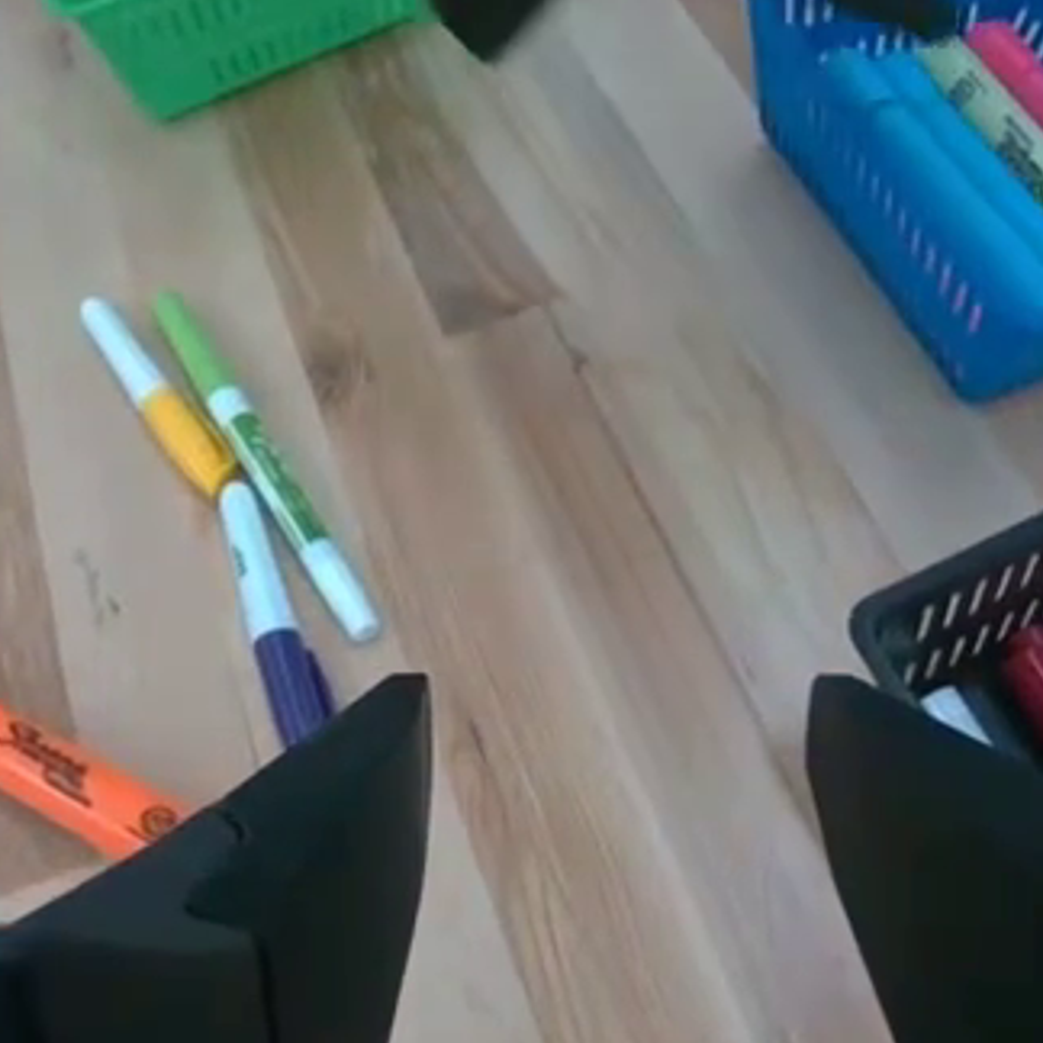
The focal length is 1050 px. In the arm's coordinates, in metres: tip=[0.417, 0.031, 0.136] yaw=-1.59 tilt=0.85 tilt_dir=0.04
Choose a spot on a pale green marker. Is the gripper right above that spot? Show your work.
Pale green marker: at (320, 558)
Going straight down, the gripper lands at: (608, 912)
Offset right in the image ≈ -0.074 m
Offset up in the image ≈ 0.089 m
Image right, in the arm's axes = (cos(yaw), sin(yaw)) = (cos(-1.59), sin(-1.59)) = (-0.019, -1.000)
Image up, in the arm's axes = (-sin(yaw), cos(yaw)) = (1.000, -0.019)
Move = offset right × image right + offset up × image up = -0.074 × (-0.019, -1.000) + 0.089 × (1.000, -0.019) = (0.090, 0.072) m
Target = tip + move = (0.417, 0.031) + (0.090, 0.072) = (0.507, 0.103) m
Distance to move = √(0.090² + 0.072²) = 0.115 m
Lined up (within 0.02 m)? 0.115 ≥ 0.02, so no
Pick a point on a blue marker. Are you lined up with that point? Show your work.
Blue marker: at (993, 181)
Going straight down, the gripper lands at: (608, 912)
Offset right in the image ≈ 0.121 m
Offset up in the image ≈ 0.200 m
Image right, in the arm's axes = (cos(yaw), sin(yaw)) = (cos(-1.59), sin(-1.59)) = (-0.019, -1.000)
Image up, in the arm's axes = (-sin(yaw), cos(yaw)) = (1.000, -0.019)
Move = offset right × image right + offset up × image up = 0.121 × (-0.019, -1.000) + 0.200 × (1.000, -0.019) = (0.198, -0.125) m
Target = tip + move = (0.417, 0.031) + (0.198, -0.125) = (0.615, -0.094) m
Distance to move = √(0.198² + (-0.125)²) = 0.234 m
Lined up (within 0.02 m)? 0.234 ≥ 0.02, so no
